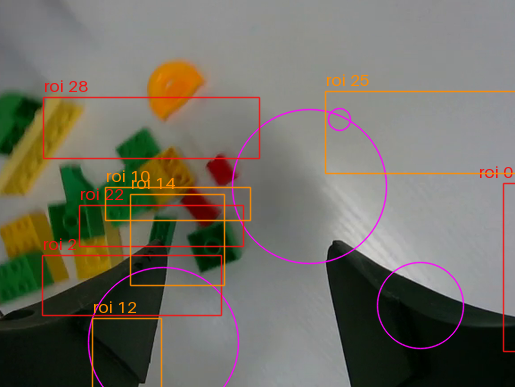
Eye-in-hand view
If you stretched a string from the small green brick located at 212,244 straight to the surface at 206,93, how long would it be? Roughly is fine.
12cm
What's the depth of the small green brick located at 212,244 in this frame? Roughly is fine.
27cm
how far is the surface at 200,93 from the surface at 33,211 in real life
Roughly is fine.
18cm
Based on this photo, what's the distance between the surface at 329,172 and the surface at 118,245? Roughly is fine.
18cm
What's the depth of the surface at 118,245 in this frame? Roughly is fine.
29cm
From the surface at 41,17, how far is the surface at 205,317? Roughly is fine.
30cm
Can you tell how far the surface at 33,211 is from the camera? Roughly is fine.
30cm
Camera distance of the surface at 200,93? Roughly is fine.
28cm
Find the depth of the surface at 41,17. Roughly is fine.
30cm
